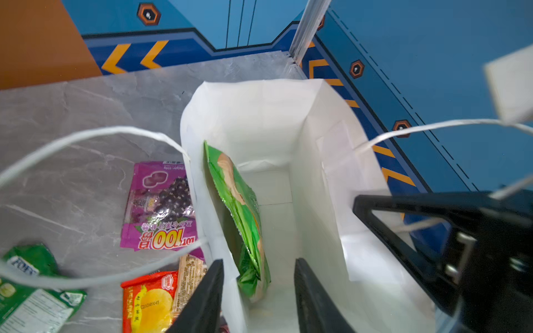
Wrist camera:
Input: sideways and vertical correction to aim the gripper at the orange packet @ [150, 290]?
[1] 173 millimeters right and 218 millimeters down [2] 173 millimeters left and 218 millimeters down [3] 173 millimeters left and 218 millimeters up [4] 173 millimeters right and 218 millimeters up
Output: 2
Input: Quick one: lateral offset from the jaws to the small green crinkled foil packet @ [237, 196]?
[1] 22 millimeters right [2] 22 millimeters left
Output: 2
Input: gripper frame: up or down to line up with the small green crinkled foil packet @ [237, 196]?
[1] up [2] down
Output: 2
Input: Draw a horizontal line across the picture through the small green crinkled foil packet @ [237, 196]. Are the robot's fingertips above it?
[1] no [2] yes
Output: 1
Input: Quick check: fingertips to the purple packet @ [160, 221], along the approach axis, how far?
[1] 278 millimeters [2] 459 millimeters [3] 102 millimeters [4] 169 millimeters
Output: 4
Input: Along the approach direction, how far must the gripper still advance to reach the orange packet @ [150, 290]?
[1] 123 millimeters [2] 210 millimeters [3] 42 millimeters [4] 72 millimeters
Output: 1
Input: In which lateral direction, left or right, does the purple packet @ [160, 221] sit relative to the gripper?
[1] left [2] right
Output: 1
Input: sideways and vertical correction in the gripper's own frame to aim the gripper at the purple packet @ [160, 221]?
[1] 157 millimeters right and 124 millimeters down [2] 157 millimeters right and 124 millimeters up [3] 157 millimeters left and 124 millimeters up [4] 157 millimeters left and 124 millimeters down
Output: 4
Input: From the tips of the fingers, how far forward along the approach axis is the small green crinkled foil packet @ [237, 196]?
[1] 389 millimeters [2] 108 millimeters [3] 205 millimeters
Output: 2
